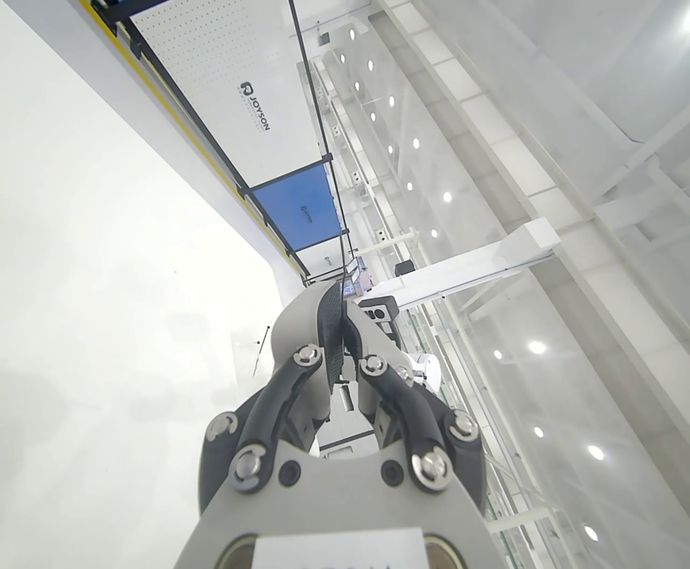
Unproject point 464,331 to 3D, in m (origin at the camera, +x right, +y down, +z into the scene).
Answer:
(2.309, 0.582, 4.561)

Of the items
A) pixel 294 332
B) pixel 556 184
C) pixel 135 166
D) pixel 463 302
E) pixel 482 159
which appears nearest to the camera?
pixel 294 332

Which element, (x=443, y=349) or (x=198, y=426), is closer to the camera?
(x=198, y=426)

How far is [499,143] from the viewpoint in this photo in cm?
298.5

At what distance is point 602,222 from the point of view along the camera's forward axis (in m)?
2.421

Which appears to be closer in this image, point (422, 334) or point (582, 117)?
point (582, 117)

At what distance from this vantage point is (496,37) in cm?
276.2

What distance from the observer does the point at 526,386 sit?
11.729ft

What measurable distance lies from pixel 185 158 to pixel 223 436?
2191mm

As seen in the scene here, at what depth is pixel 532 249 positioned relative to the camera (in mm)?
2577

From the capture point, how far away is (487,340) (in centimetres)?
416.4

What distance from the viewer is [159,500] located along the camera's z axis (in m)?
0.215

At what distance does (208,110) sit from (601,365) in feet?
14.642

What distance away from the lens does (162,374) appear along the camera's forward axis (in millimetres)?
269

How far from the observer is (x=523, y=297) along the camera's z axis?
131.55 inches

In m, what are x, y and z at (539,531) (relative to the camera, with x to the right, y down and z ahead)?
(2.970, 3.458, 3.447)

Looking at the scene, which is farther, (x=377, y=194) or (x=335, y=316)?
(x=377, y=194)

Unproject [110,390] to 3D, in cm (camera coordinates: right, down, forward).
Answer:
(-20.4, 8.0, 21.1)

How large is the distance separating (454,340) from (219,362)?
505.1cm

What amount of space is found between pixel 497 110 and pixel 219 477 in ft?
14.578

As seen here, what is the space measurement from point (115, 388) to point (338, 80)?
6799 mm

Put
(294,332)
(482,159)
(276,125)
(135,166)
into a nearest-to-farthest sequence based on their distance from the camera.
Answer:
(294,332)
(135,166)
(276,125)
(482,159)

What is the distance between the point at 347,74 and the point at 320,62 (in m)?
0.587
